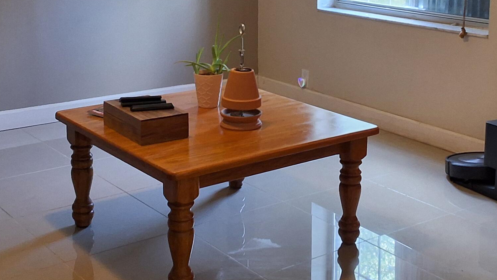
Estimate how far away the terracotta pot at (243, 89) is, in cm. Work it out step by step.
Edge pixels: (244, 67), (244, 110)
Real size ≈ 15.6 cm
Size in pixels = 110 − 67 = 43 px
Focal length ≈ 800 px
Distance = focal length × real size / size in pixels = 800 × 15.6 / 43 = 290.2 cm
